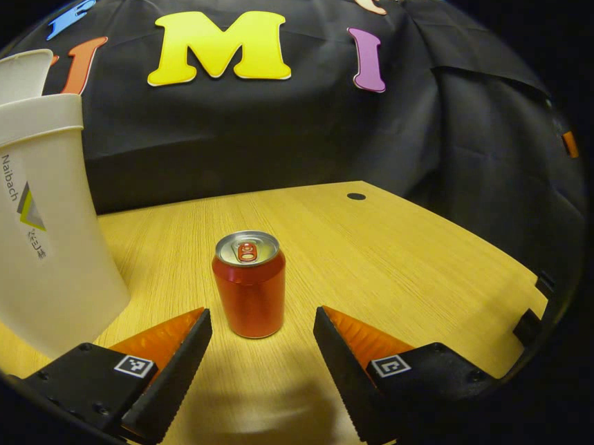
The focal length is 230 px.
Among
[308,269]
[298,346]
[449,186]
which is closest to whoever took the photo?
[298,346]

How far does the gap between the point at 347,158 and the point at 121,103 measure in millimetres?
612

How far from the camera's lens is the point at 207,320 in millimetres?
123

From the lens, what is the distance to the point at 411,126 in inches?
24.76

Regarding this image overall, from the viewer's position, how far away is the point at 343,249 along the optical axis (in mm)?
331

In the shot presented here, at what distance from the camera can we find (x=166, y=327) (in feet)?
0.323

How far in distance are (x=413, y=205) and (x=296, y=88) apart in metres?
0.435

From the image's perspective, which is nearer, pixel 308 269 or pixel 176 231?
pixel 308 269

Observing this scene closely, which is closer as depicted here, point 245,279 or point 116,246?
point 245,279

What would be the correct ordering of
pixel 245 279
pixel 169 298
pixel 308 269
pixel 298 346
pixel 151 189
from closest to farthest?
pixel 245 279 → pixel 298 346 → pixel 169 298 → pixel 308 269 → pixel 151 189

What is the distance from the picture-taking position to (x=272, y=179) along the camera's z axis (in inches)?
21.97

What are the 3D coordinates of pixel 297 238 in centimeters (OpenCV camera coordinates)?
(0.0, 3.0, 35.8)

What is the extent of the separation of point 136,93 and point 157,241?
1.233 feet

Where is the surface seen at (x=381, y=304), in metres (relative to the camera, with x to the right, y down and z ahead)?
(0.100, 0.105, 0.226)

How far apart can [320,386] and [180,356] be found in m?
0.128

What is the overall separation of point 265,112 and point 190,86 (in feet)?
0.622

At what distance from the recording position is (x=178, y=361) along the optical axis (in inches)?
2.80

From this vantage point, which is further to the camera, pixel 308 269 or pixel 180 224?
pixel 180 224

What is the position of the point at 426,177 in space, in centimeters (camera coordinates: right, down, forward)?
(48.9, -18.6, 71.4)

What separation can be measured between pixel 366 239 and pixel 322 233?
3.03 inches

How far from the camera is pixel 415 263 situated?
0.976 feet

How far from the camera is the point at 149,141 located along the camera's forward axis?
0.372 meters

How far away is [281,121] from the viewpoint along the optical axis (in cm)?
48.2
